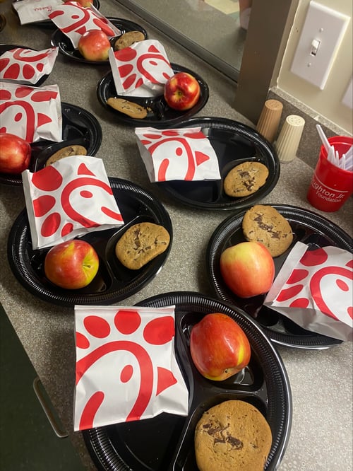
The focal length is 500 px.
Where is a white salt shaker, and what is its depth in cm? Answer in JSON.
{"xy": [289, 138], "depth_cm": 90.0}
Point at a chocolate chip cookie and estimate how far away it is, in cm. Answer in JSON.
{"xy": [141, 245], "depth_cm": 78.9}
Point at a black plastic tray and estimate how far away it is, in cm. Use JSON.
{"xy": [105, 247], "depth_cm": 81.7}
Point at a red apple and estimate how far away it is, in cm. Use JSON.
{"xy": [219, 346], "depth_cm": 66.1}
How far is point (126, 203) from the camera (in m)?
0.866
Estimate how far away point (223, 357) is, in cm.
65.9
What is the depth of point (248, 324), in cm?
70.4
